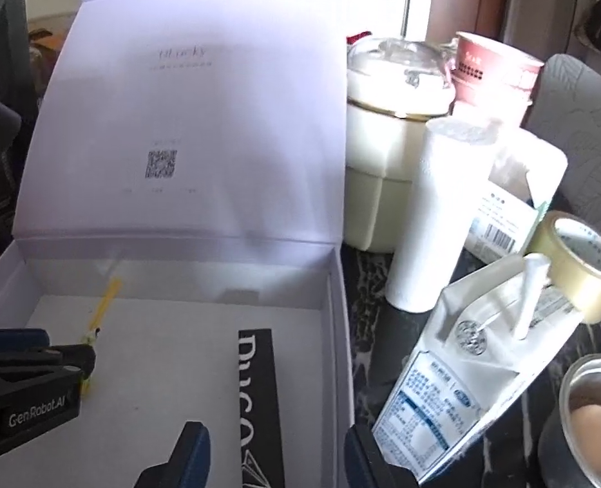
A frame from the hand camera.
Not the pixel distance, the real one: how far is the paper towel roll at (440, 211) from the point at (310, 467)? That's roughly 16.0 centimeters.
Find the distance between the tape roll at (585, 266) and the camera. Around 26.5 centimeters.
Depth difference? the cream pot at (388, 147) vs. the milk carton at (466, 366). Approximately 14.0 centimeters.
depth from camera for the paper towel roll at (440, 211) Looks like 22.4 centimeters.
